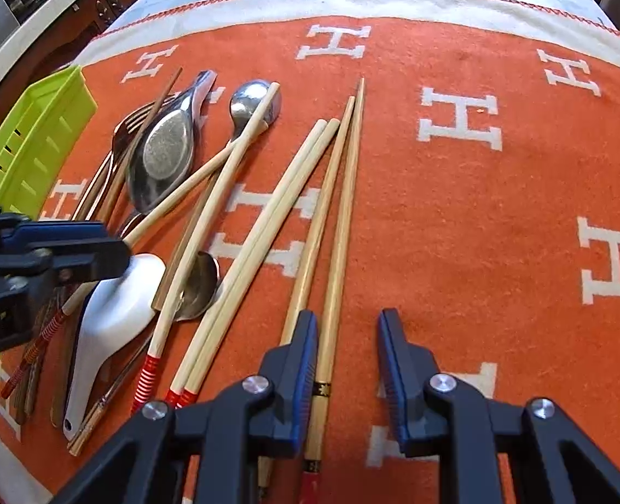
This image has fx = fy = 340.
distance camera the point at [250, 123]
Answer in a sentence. The image puts the point at [250, 123] at a depth of 162 millimeters.
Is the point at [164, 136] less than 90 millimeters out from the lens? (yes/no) no
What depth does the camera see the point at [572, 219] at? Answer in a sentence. In this image, the depth of the point at [572, 219] is roughly 125 millimeters.
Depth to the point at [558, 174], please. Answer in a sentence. The point at [558, 174] appears at a camera distance of 135 millimeters.
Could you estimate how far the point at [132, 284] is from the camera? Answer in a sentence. Measured from the camera, the point at [132, 284] is 146 millimeters away.
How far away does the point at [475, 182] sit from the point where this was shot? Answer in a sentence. In camera coordinates, the point at [475, 182] has a depth of 142 millimeters.
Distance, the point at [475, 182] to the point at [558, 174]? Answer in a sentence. The distance from the point at [475, 182] to the point at [558, 174] is 50 millimeters.
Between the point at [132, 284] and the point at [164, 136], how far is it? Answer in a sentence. The point at [164, 136] and the point at [132, 284] are 80 millimeters apart.
